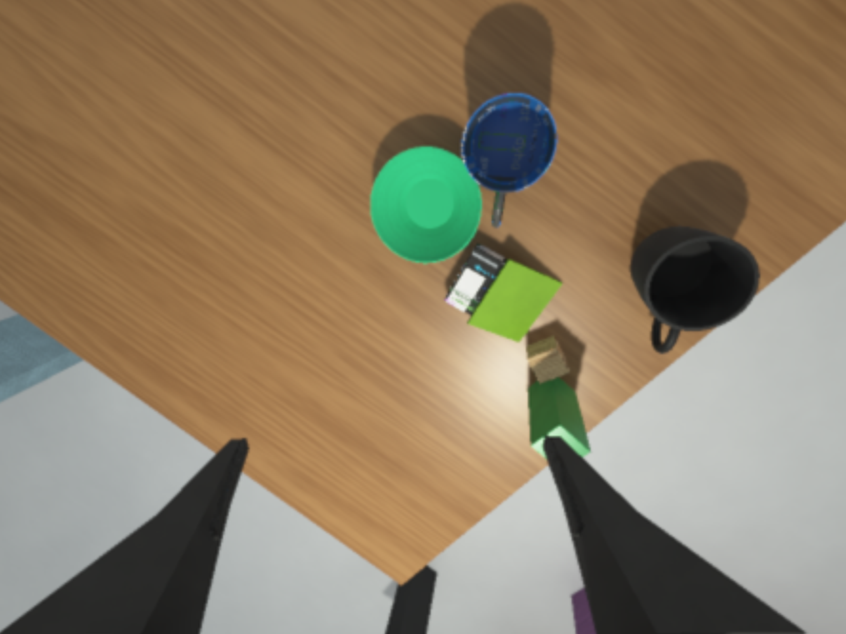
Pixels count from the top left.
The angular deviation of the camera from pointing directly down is 24 deg.
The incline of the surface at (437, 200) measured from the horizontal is 0 deg.
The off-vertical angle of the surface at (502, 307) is 66 deg.
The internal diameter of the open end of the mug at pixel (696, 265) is 85 millimetres.
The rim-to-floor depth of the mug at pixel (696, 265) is 81 millimetres.
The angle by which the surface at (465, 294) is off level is 1 deg.
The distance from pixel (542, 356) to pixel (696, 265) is 189 millimetres.
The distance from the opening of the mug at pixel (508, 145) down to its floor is 95 millimetres.
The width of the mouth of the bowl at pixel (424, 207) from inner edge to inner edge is 122 millimetres.
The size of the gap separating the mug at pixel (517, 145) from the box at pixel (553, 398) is 206 millimetres.
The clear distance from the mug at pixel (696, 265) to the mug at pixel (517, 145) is 136 millimetres.
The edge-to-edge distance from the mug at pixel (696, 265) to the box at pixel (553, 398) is 108 millimetres.
